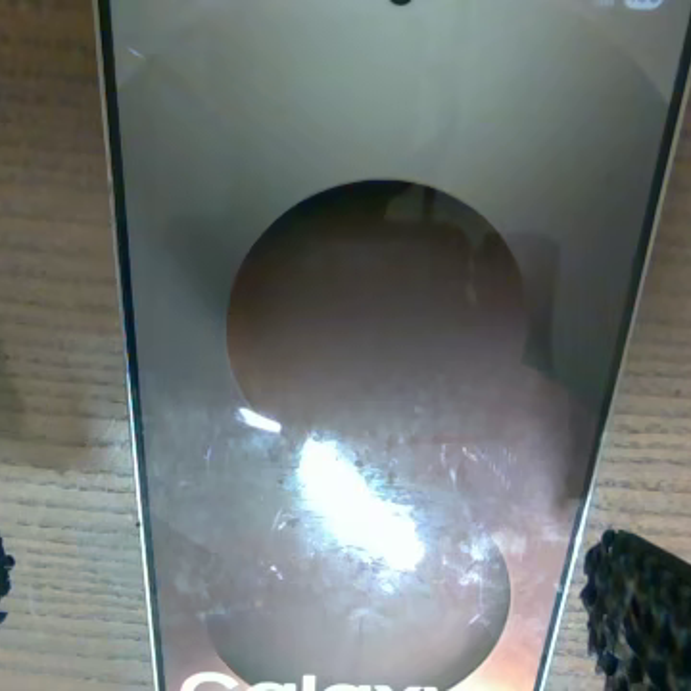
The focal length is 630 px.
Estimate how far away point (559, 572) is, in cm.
11.8
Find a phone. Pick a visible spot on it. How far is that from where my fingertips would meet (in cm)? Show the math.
Where the fingertips would meet: at (290, 567), depth ≈ 9.5 cm
Phone: at (392, 156), depth ≈ 8.8 cm
Ahead = object depth - fingertip depth = 8.8 - 9.5 = -0.7 cm
Right of the fingertips ≈ 1.5 cm
Down from the fingertips ≈ -6.1 cm
Straight-line distance = sqrt(ahead^2 + right^2 + down^2) = sqrt((-0.7)^2 + 1.5^2 + (-6.1)^2) = 6.3 cm
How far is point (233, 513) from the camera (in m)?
0.110
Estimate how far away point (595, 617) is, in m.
0.096
